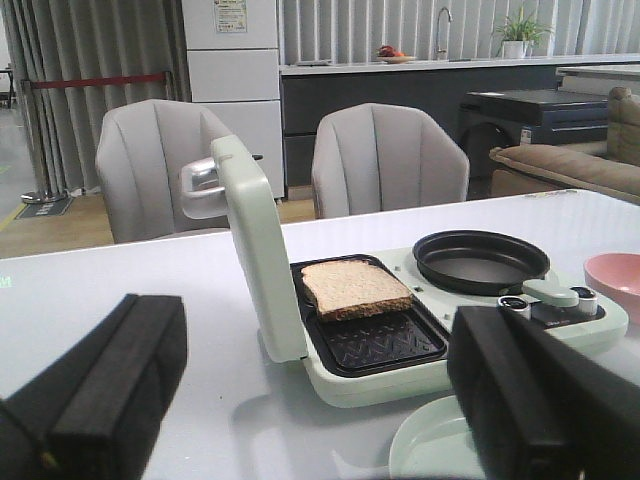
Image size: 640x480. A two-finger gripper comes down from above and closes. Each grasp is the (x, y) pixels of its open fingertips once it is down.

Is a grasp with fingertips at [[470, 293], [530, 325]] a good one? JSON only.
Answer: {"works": false, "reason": "misses"}

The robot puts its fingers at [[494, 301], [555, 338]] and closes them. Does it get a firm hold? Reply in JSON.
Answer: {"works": false, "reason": "misses"}

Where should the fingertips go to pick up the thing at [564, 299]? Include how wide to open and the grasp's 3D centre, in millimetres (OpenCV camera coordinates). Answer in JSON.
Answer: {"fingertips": [[502, 308], [588, 312]], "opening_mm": 85, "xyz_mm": [233, 97, 513]}

